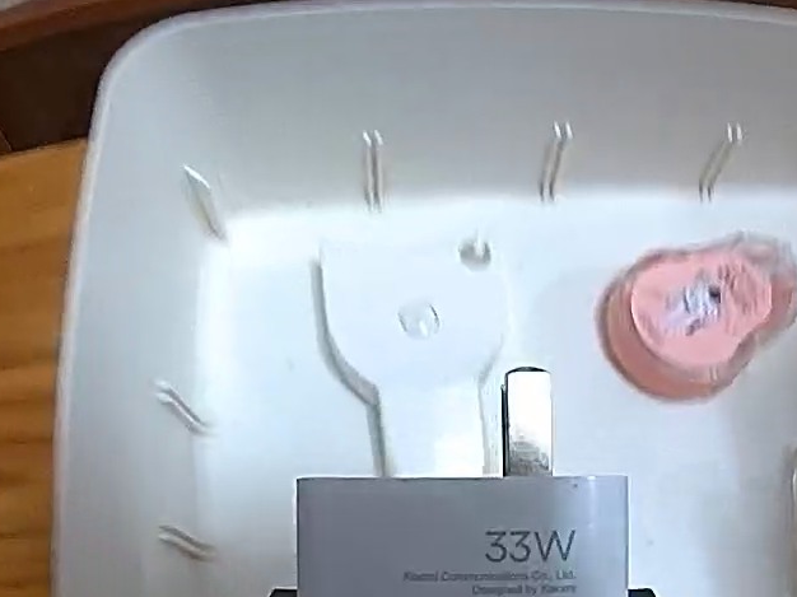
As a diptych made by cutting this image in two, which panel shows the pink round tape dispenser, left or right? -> right
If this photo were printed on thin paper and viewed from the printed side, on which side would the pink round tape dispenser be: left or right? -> right
